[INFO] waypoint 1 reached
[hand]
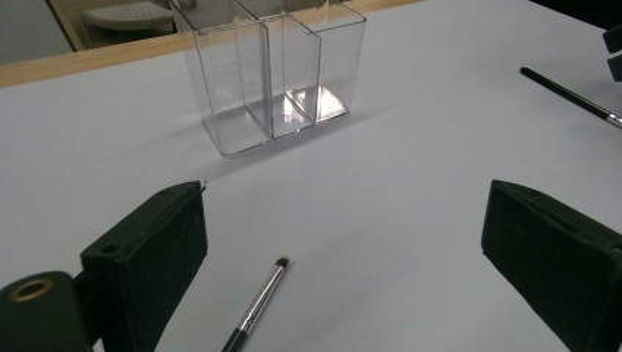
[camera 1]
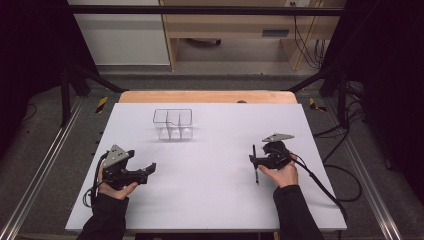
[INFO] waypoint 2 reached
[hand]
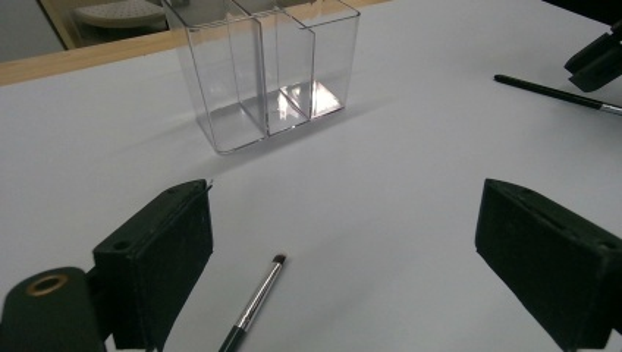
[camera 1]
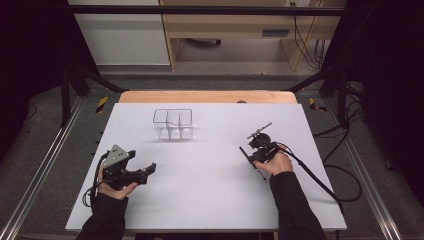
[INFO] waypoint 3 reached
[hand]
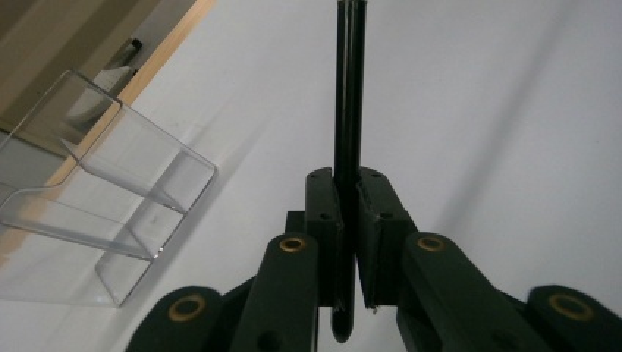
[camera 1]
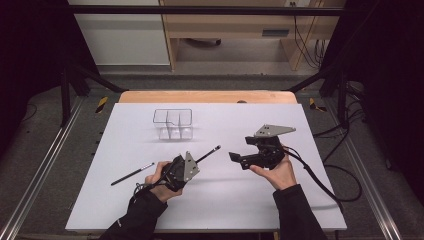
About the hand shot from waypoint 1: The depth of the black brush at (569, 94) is 0.333 meters.
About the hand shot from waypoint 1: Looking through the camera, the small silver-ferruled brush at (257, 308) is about 0.174 meters away.
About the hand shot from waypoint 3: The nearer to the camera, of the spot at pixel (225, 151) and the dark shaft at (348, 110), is the dark shaft at (348, 110).
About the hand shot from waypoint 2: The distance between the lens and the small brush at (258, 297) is 0.177 meters.
